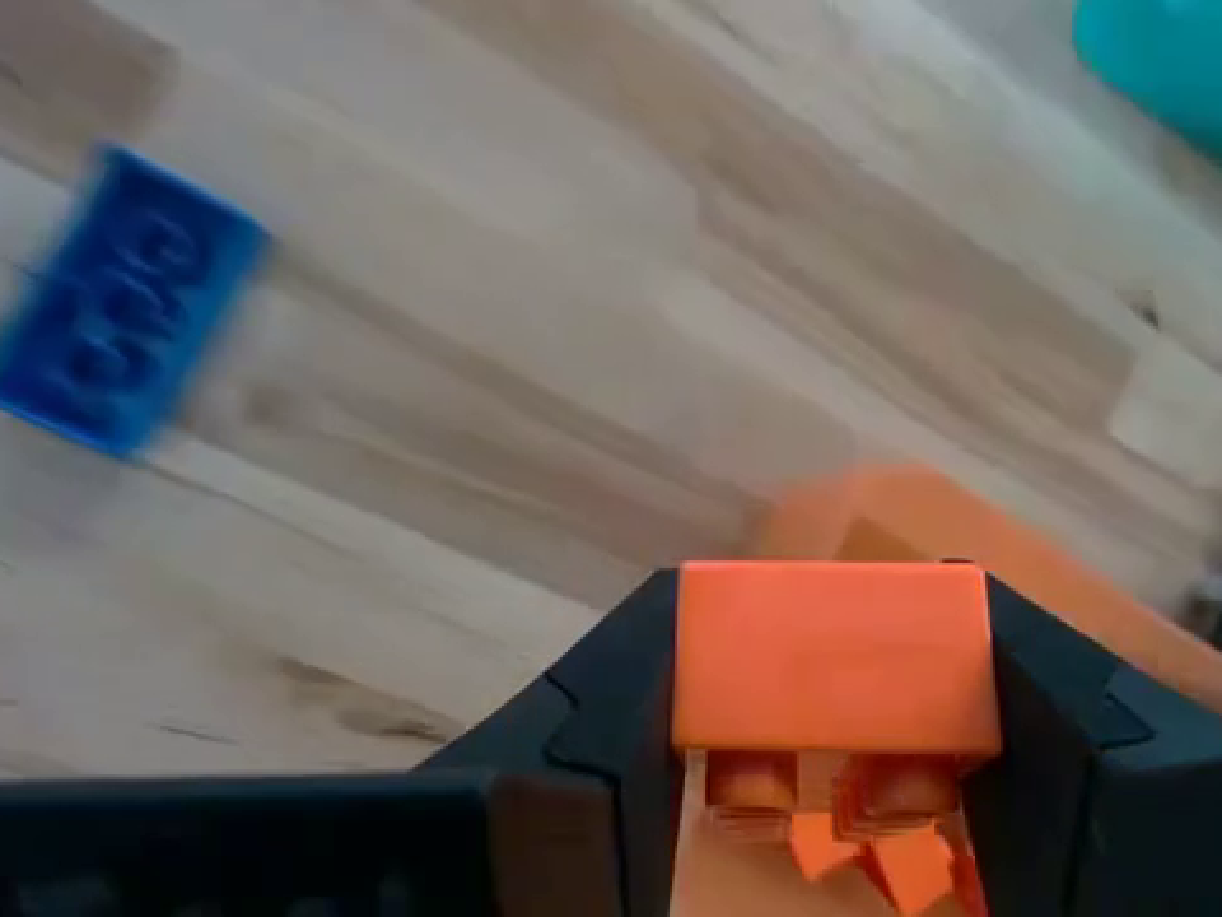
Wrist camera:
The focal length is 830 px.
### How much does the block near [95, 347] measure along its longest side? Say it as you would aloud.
six centimetres

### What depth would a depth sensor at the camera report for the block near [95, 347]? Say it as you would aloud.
nineteen centimetres

